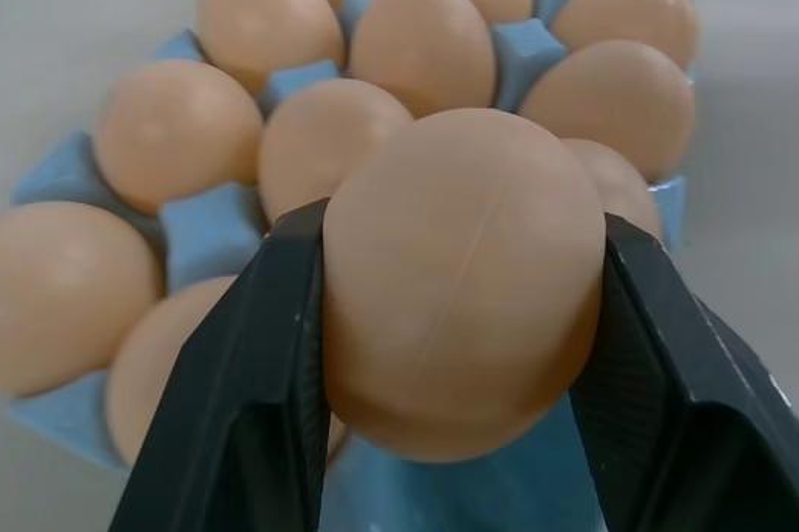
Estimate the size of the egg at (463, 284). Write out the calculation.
Real size: about 4.7 cm
Opposite edges: (463, 109), (463, 459)
Size in pixels = 459 - 109 = 350 px
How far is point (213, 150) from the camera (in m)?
0.134
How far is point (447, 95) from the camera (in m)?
0.152
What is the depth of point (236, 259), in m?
0.120
